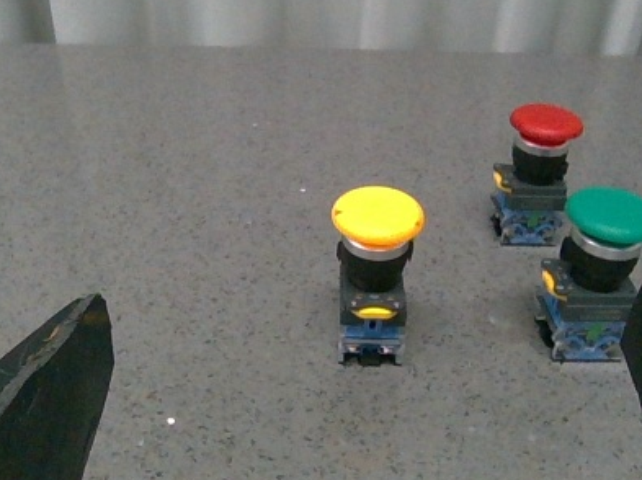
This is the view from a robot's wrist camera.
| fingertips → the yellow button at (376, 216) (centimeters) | 17 |
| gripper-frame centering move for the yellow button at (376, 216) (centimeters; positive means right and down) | 2, 8 |
